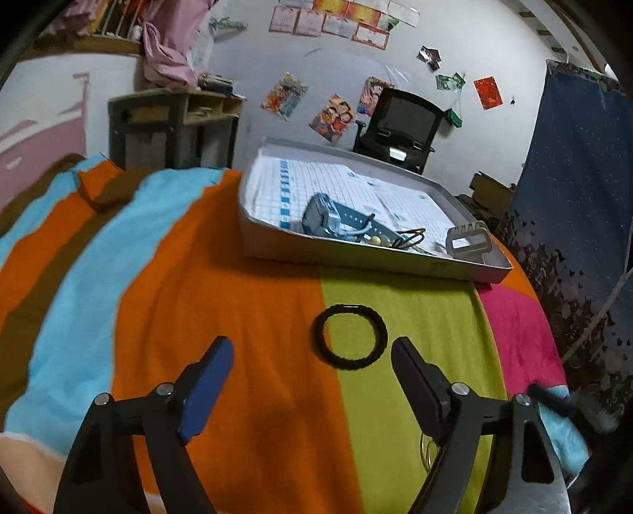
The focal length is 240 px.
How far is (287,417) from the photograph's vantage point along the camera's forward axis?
0.460ft

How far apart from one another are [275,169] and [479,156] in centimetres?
257.7

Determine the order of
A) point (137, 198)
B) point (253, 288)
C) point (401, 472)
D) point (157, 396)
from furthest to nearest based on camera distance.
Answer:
point (137, 198) → point (253, 288) → point (401, 472) → point (157, 396)

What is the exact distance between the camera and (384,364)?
17.0 centimetres

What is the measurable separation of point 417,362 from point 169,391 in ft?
0.311

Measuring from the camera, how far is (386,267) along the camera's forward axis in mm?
213

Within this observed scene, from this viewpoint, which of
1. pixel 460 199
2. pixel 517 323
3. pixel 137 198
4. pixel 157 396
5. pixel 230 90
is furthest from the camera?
pixel 460 199

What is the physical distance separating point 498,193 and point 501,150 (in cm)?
136.0

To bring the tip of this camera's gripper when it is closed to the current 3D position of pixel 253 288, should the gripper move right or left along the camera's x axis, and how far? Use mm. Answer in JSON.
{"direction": "left", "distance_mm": 47}

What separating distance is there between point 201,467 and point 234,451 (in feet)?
0.093

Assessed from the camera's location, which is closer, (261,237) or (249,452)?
(249,452)

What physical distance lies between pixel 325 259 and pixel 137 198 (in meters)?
0.390

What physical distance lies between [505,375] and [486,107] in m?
2.655

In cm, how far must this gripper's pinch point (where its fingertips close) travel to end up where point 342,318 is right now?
5.9

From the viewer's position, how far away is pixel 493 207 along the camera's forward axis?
1176 mm

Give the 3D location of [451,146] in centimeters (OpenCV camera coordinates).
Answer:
(132.9, -122.9, 181.6)

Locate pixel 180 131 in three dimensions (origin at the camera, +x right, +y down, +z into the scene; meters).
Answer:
(-0.519, -0.560, 0.727)

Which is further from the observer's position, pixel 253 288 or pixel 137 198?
pixel 137 198

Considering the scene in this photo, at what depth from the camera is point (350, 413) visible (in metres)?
0.141

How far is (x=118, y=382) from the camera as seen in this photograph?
138 millimetres

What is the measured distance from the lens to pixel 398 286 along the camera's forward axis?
0.224 metres

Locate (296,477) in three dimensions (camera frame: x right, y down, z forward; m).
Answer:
(-0.011, 0.131, 0.115)

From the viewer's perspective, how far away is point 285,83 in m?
1.501

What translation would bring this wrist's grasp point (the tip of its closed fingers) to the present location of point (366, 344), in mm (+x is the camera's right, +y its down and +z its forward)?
(41, 19, 45)

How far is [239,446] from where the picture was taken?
0.413 feet

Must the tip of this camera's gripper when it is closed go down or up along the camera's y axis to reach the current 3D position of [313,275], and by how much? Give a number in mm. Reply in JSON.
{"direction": "up", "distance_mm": 34}

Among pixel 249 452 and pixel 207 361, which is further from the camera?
pixel 249 452
